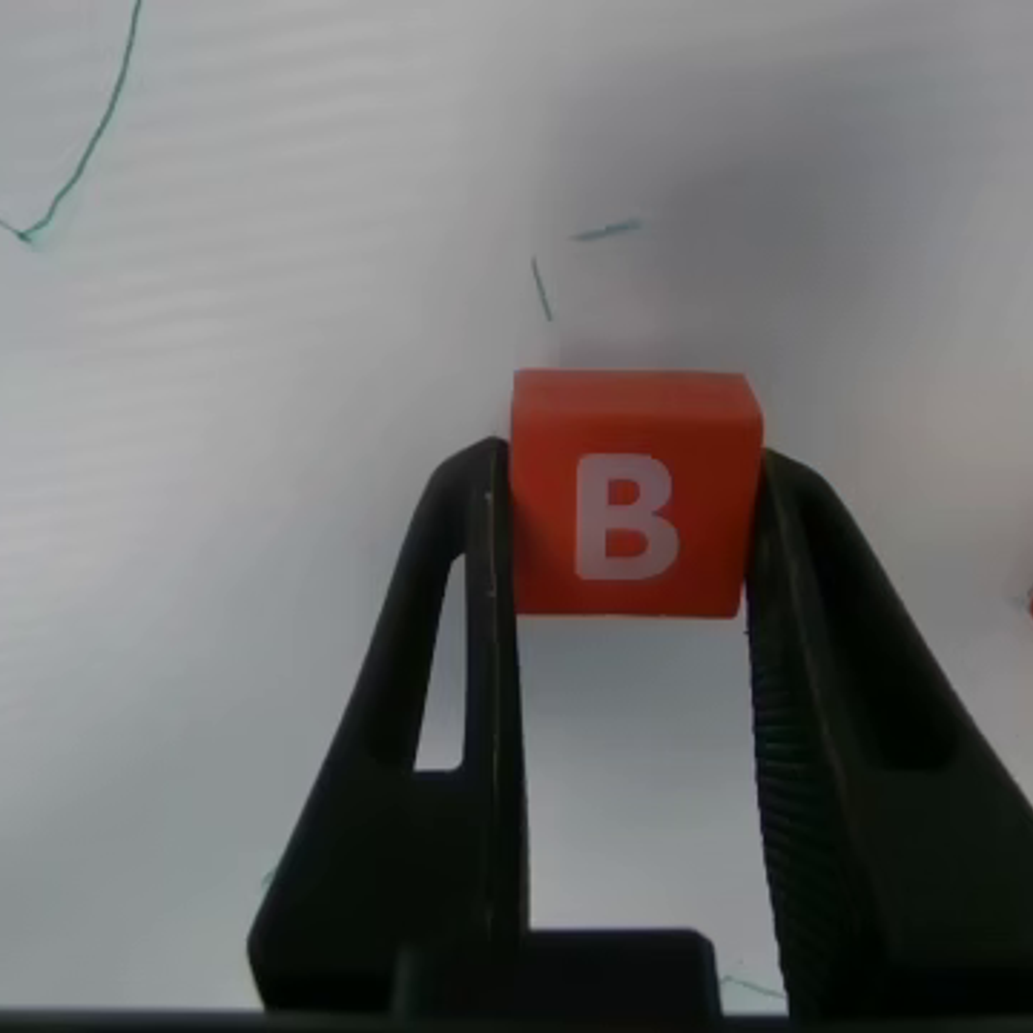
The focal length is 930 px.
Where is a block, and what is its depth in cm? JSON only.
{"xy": [632, 443], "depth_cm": 11.2}
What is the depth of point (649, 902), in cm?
21.6
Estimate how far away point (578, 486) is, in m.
0.114
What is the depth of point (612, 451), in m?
0.112
